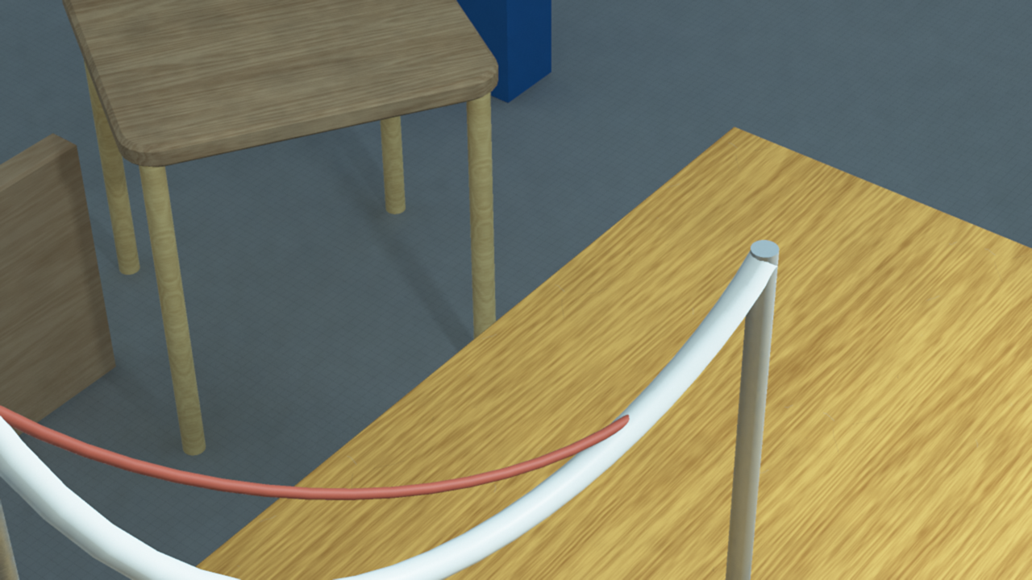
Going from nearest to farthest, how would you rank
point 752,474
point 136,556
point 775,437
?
1. point 136,556
2. point 752,474
3. point 775,437

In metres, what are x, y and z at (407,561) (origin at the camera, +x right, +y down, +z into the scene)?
(-0.046, 0.116, 0.879)

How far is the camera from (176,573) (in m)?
0.785

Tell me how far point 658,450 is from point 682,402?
1.83 inches

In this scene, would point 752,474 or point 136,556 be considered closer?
point 136,556

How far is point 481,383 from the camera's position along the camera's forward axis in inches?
50.90

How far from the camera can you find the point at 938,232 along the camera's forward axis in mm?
1409

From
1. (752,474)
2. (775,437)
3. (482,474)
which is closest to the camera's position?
(482,474)

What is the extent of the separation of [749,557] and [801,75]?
7.235 feet

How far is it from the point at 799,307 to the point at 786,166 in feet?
0.520

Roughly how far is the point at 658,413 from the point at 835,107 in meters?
2.238

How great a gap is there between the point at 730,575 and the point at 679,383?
0.533ft

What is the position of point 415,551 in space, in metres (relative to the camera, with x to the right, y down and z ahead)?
(-0.058, 0.150, 1.181)

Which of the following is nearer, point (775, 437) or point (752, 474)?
point (752, 474)

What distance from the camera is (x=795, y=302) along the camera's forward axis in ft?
4.435

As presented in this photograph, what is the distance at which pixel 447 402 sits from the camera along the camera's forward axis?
4.199ft

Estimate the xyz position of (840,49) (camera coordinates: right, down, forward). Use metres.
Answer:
(0.506, -0.376, 3.216)

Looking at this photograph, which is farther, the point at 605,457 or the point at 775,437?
the point at 775,437

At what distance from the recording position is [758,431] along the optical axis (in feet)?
3.192

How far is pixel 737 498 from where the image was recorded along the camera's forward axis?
1.002m

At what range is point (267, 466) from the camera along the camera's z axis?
98.46 inches

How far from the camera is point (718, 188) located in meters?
1.451
